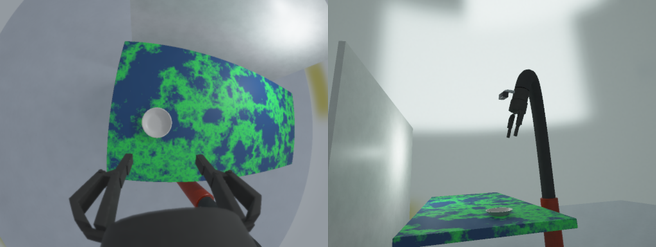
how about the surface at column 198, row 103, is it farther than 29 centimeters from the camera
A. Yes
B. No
A. Yes

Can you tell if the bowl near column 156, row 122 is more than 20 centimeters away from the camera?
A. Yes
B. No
A. Yes

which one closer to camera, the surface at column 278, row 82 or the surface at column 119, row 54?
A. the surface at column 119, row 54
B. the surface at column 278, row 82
A. the surface at column 119, row 54

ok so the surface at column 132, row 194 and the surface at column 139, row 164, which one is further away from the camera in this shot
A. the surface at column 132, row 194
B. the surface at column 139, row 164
A. the surface at column 132, row 194

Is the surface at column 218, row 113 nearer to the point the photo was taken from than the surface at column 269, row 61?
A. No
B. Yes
B. Yes

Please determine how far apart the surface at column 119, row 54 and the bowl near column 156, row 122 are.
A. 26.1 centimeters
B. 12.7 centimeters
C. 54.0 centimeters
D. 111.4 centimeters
D. 111.4 centimeters

